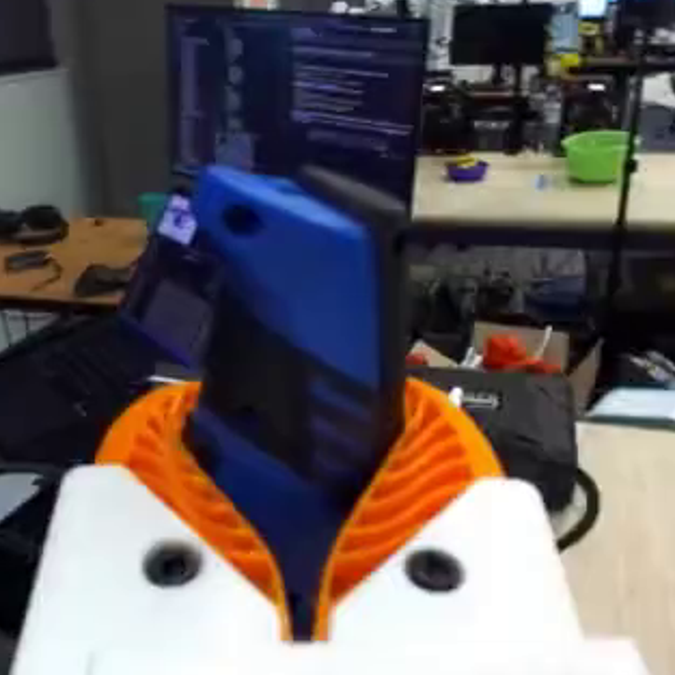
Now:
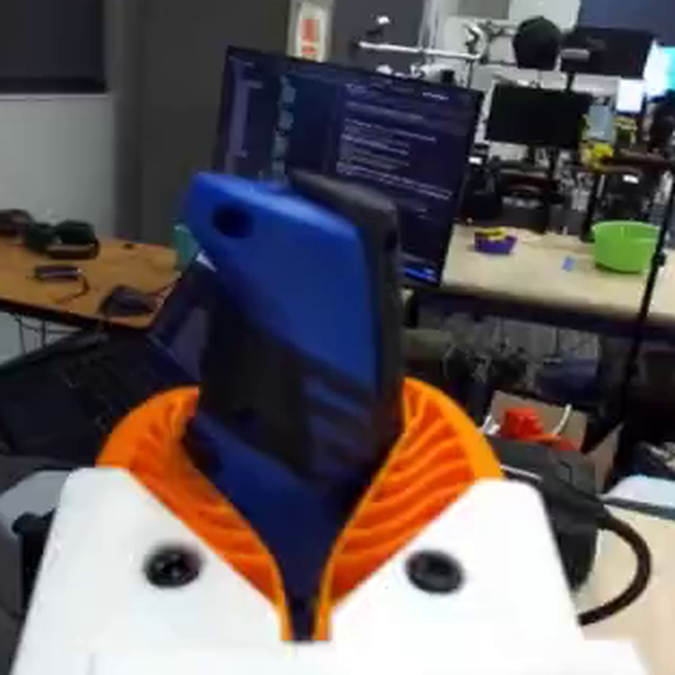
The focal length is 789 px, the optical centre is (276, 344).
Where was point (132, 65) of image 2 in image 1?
[78, 37]
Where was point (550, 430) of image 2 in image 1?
[533, 354]
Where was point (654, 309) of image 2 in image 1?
[631, 217]
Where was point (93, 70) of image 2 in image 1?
[42, 48]
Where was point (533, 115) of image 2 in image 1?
[495, 33]
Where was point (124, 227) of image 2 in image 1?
[90, 203]
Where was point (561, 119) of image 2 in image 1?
[522, 36]
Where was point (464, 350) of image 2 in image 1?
[451, 282]
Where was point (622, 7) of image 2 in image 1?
out of view
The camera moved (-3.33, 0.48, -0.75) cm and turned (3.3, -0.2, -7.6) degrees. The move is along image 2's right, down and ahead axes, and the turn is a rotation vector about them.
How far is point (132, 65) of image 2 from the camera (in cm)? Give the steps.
Match in image 1: (78, 37)
Lens distortion: small
With the camera's turn undone = (78, 37) rotated by (-3.3, 0.2, 7.6) degrees = (124, 66)
Parallax in x = 124 - 132 = -8 px, too small to triangulate
Depth by eye ≈ 342.6 cm
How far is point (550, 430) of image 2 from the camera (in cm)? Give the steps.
Match in image 1: (533, 354)
Lens distortion: small
With the camera's turn undone = (533, 354) rotated by (-3.3, 0.2, 7.6) degrees = (530, 434)
Parallax in x = 530 - 550 = -20 px
Pixels from centre = 530 - 276 = 254 px
Depth = (focal length · move right - pixels from centre · move ahead) / parallax = (789 · (-3.33) - 254 · (-0.75)) / (-20) = (-2627.37 - (-190.5)) / (-20) = -2436.87 / (-20) = 121.8 cm
